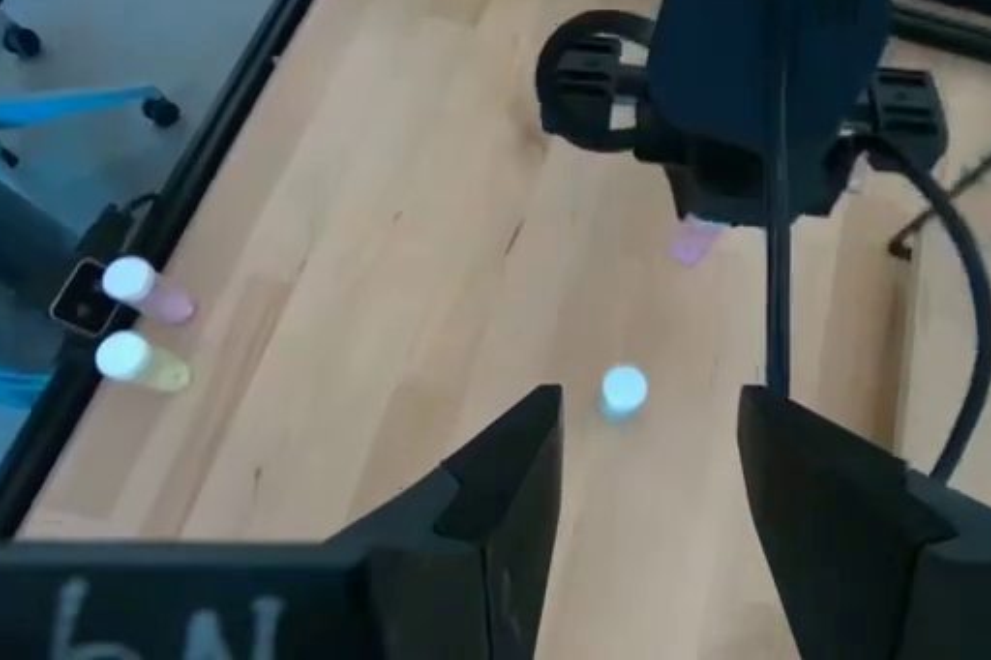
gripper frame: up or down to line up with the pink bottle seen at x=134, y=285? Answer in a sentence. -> Move the gripper down.
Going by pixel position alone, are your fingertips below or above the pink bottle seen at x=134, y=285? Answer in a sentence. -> In the picture, the fingertips are below the pink bottle seen at x=134, y=285.
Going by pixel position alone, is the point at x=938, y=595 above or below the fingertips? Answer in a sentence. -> In the photo, the point at x=938, y=595 is below the fingertips.
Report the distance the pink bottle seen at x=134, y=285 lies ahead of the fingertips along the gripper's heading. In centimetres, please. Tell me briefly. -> Approx. 25.8 centimeters.
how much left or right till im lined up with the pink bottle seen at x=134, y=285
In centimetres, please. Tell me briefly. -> Just about 28.6 centimeters to the left.
